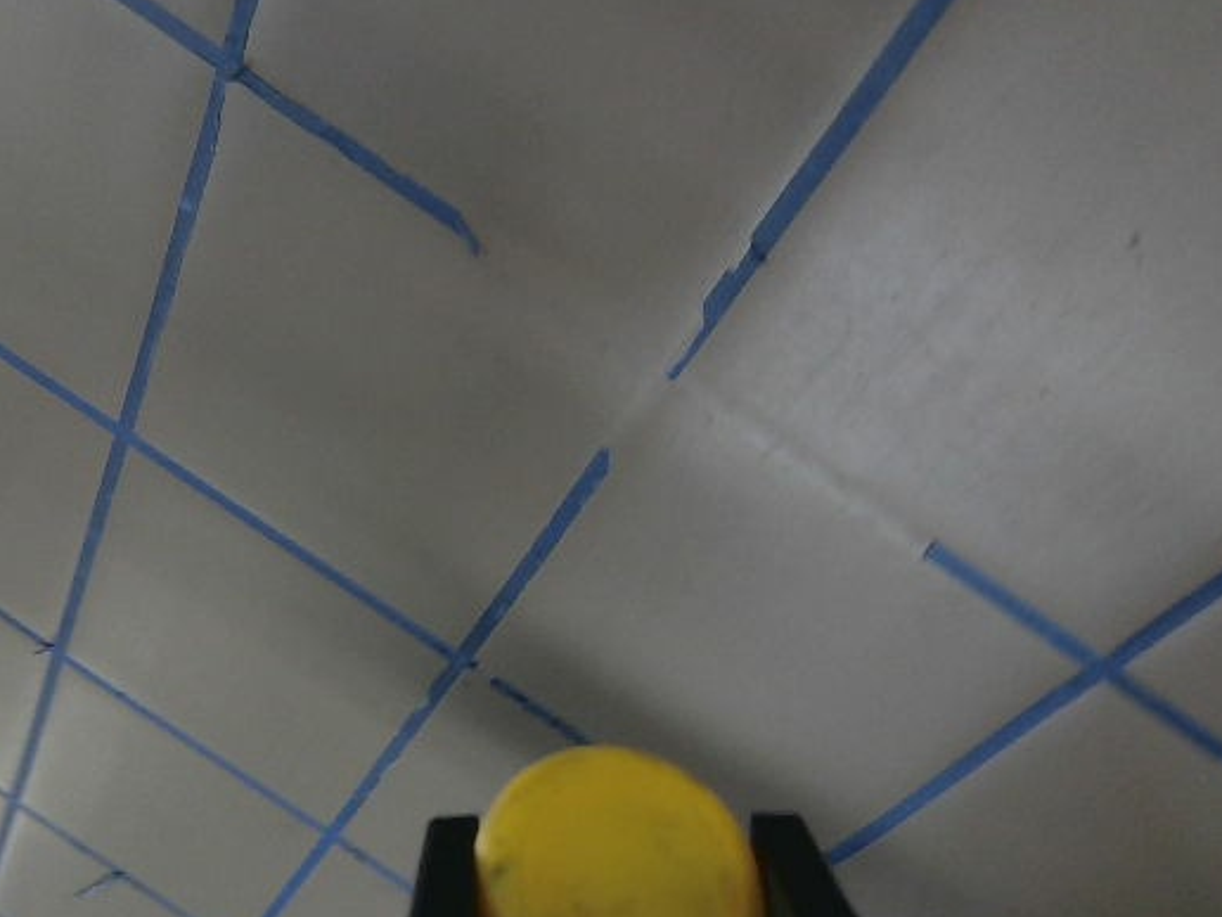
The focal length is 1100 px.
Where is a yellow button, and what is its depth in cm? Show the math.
Pixel: (614, 866)
Edges: (481, 900), (761, 900)
Span in pixels = 761 − 481 = 280 px
Actual span ≈ 3.6 cm
Depth = focal length × actual span ÷ span in pixels = 1100 × 3.6 ÷ 280 = 14.1 cm
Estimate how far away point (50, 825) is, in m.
0.96
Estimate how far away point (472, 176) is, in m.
0.48
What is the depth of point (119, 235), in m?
0.57
